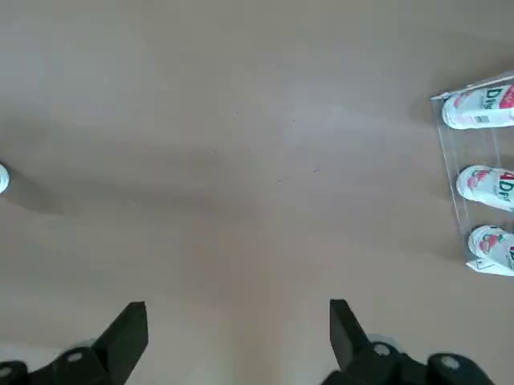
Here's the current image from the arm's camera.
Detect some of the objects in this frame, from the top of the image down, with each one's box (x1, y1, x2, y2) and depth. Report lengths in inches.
- clear plastic tray: [431, 71, 514, 273], 22.8 in
- white yogurt bottle: [442, 85, 514, 129], 18.1 in
- white yogurt bottle: [456, 165, 514, 211], 19.7 in
- white yogurt bottle: [468, 225, 514, 270], 21.9 in

